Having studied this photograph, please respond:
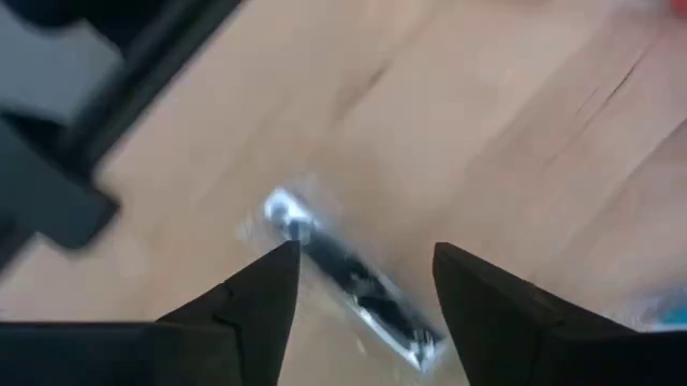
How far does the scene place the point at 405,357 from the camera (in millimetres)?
126

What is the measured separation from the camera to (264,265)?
0.275ft

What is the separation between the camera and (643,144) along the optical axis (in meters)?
0.129

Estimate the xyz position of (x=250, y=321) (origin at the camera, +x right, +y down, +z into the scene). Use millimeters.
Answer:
(-16, 22, 61)

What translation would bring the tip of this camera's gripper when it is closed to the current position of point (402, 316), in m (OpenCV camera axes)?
(0.012, 0.026, 0.017)

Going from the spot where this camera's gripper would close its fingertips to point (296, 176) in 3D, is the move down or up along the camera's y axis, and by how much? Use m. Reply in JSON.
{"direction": "up", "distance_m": 0.025}

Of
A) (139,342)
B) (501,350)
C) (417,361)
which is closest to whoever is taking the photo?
(139,342)

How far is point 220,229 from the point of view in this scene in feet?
0.441

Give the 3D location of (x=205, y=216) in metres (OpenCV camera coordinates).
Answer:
(-0.052, 0.008, 0.135)

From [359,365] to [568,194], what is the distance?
4.07 inches

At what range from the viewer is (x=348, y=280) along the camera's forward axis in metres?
0.129

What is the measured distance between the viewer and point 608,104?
129 millimetres

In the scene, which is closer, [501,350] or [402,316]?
[501,350]

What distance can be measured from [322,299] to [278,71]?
8.9cm

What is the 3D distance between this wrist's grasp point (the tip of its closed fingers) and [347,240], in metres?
0.026

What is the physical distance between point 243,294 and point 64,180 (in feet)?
0.344

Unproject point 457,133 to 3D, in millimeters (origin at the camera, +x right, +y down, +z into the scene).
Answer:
(44, -23, 131)

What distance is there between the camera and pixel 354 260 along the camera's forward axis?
0.131 m

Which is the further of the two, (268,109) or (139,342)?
(268,109)

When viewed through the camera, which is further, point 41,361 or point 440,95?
point 440,95

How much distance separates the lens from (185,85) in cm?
13.3

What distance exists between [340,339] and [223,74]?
112 millimetres

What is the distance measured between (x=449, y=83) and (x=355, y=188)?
0.053 metres

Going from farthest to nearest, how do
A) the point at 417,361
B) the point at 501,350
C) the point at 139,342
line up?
the point at 417,361 → the point at 501,350 → the point at 139,342

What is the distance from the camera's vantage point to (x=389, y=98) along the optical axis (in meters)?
0.131

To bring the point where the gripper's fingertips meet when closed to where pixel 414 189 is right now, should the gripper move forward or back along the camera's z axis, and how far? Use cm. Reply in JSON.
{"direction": "forward", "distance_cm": 2.3}

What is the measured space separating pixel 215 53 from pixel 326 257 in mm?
89
